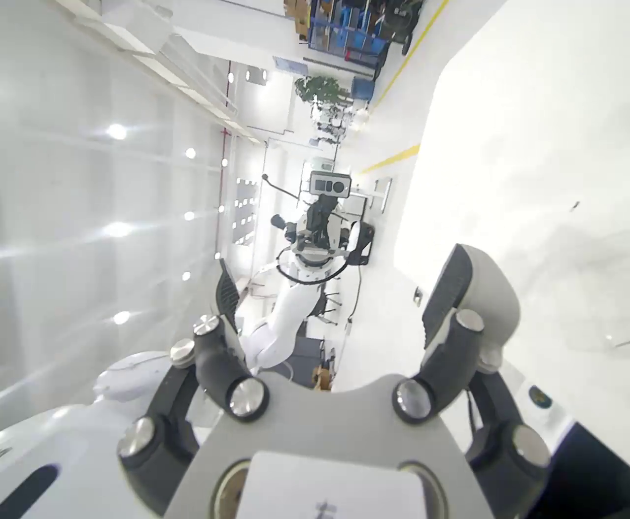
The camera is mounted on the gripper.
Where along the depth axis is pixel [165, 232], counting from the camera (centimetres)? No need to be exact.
Around 550 cm.
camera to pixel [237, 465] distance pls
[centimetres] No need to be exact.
Around 5 cm.
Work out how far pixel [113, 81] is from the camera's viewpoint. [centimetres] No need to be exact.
Around 397 cm.
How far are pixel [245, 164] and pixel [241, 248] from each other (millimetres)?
Around 2804 mm.
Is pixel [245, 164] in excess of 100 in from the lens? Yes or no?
Yes.
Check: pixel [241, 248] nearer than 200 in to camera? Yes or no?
No.
